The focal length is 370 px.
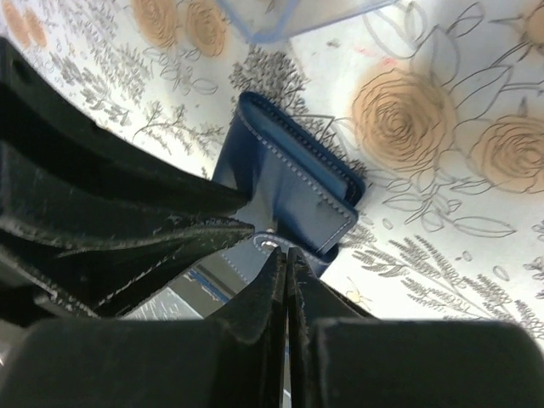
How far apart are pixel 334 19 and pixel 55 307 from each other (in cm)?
14.8

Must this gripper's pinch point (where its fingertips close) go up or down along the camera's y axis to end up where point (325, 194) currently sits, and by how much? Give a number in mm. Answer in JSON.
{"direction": "up", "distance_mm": 24}

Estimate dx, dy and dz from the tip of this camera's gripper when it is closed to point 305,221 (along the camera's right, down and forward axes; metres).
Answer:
(0.010, -0.012, 0.027)

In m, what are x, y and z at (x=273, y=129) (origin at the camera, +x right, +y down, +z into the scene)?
(0.001, -0.034, 0.168)

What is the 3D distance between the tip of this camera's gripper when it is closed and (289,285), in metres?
0.05

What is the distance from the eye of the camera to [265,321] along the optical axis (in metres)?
0.07

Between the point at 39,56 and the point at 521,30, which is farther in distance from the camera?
the point at 39,56

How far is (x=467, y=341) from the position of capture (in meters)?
0.03

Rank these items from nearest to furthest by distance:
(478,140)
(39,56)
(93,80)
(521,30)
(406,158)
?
(521,30)
(478,140)
(406,158)
(93,80)
(39,56)

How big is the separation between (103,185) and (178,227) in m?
0.03

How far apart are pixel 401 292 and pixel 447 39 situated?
114mm

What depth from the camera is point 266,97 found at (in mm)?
174

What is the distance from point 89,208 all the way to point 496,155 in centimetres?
13.3

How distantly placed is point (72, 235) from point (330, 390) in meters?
0.10

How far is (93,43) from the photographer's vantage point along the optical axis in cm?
25.9

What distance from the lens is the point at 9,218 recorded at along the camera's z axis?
0.09 m

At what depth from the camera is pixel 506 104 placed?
108 mm

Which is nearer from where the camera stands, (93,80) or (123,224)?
(123,224)

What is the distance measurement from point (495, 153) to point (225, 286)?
0.23 m

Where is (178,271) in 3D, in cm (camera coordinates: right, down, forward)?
(-4.5, 3.3, 18.0)

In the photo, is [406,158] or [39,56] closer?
[406,158]

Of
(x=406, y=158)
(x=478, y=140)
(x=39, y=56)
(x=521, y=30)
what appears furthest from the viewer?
(x=39, y=56)

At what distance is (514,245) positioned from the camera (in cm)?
12.7

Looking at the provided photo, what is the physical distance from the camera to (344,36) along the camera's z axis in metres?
0.13

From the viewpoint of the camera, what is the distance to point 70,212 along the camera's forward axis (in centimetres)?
11.0

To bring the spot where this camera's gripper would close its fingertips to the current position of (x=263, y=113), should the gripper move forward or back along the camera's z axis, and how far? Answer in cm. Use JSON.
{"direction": "forward", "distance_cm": 2.2}

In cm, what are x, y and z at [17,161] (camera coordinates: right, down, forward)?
(-6.5, -1.1, 9.6)
